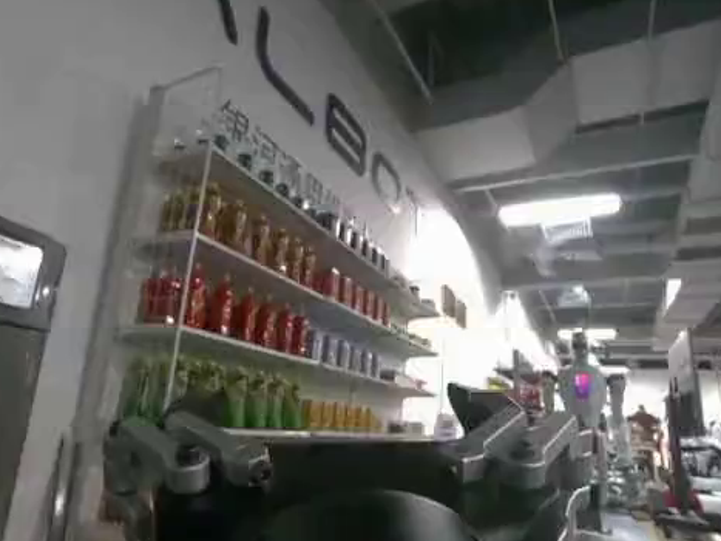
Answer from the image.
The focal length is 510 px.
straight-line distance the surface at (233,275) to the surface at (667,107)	463 cm
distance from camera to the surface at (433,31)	467 cm
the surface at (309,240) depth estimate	251 cm
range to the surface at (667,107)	489 cm
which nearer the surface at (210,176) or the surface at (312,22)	the surface at (210,176)
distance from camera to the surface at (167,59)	209 cm
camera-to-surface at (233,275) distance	200 cm
